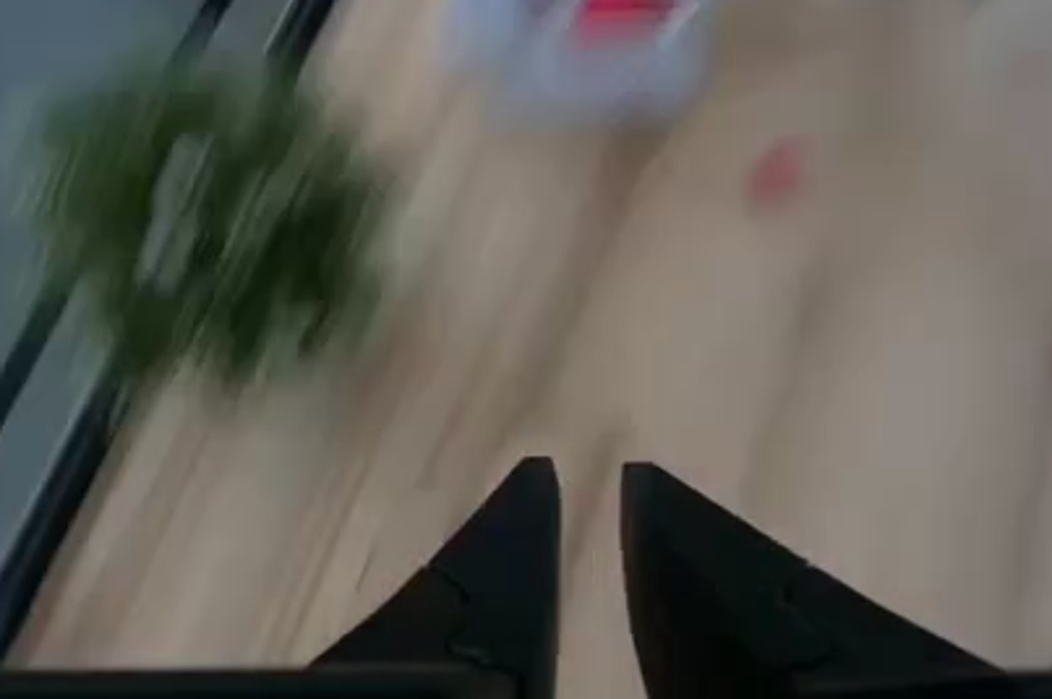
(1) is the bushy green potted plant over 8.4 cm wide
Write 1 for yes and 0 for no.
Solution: 1
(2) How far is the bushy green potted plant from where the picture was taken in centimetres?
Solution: 35.9 cm
